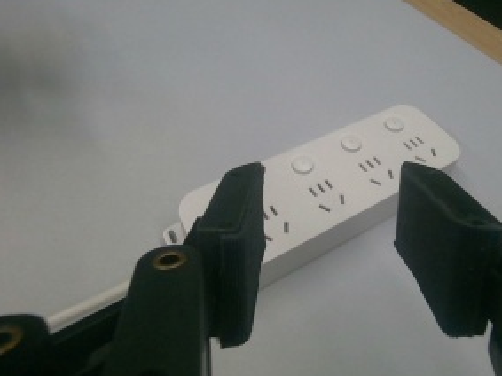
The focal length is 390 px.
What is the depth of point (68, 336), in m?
0.060
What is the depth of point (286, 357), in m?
0.217
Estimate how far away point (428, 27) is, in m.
0.454
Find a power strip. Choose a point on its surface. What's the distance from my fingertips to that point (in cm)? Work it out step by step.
Where the fingertips would meet: at (319, 190), depth ≈ 11.2 cm
Power strip: at (332, 180), depth ≈ 26.0 cm
Forward = object depth - fingertip depth = 26.0 - 11.2 = 14.8 cm
Right of the fingertips ≈ 2.1 cm
Down from the fingertips ≈ 0.1 cm
Total distance = sqrt(forward^2 + right^2 + down^2) = sqrt(14.8^2 + 2.1^2 + 0.1^2) = 14.9 cm
